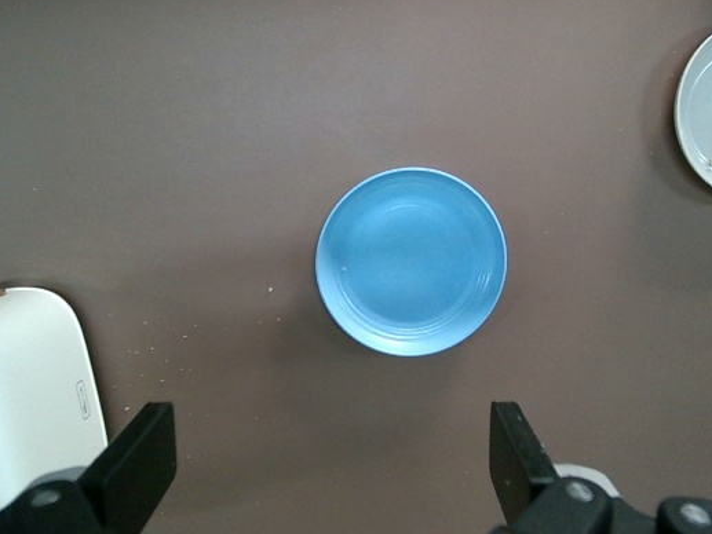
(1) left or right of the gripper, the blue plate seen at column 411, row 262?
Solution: Right
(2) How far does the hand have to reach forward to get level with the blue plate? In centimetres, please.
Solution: 40.2 cm
